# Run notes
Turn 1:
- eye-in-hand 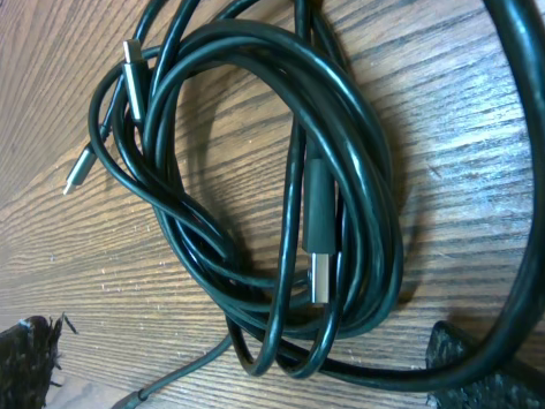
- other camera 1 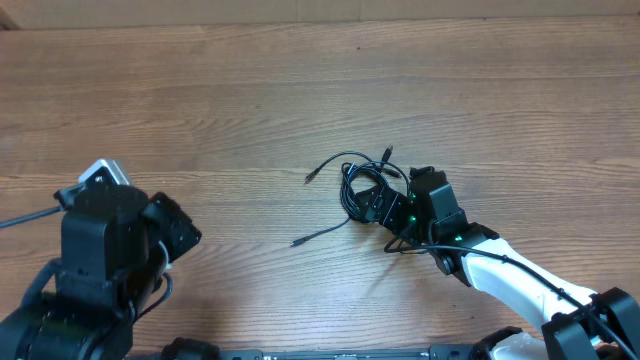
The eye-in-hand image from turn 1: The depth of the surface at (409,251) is 11 cm.
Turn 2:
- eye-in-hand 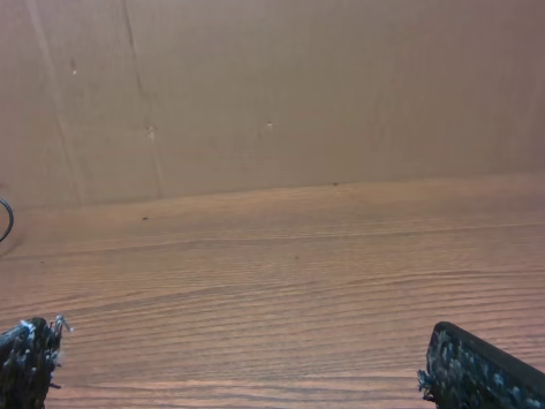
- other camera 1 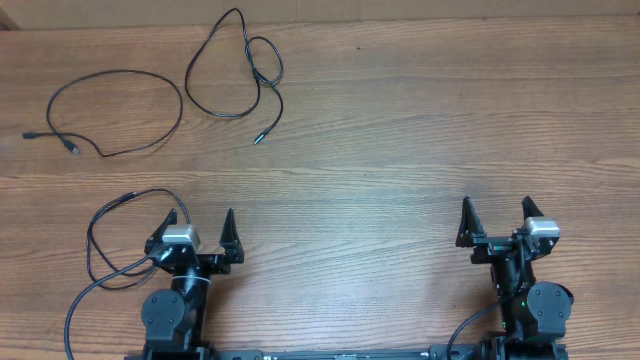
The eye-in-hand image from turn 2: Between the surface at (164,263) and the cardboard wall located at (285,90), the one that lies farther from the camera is the cardboard wall located at (285,90).
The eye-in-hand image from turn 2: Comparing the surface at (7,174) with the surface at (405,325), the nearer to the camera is the surface at (405,325).
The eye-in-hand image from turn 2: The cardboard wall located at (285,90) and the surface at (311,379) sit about 42 cm from each other.
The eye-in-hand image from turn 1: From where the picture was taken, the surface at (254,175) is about 15 cm away.
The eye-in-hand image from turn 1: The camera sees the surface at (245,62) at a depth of 11 cm.
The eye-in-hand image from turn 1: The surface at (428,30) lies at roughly 10 cm from the camera.
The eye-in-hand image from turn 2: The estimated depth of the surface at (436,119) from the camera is 60 cm.
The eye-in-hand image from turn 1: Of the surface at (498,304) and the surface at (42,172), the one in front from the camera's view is the surface at (498,304).
